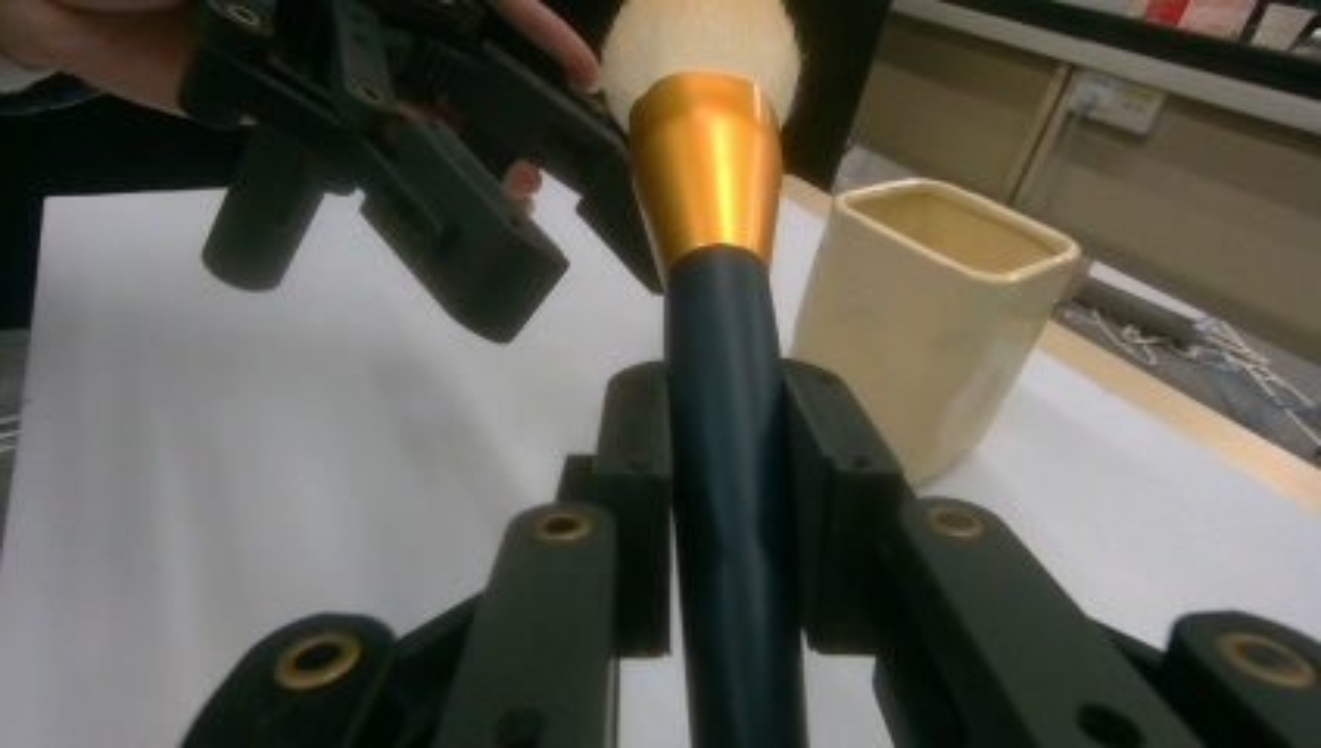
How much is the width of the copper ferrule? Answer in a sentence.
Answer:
The width across the copper ferrule works out to 2.4 centimetres.
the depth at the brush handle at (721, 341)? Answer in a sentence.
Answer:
The distance between the lens and the brush handle at (721, 341) is 9.0 centimetres.
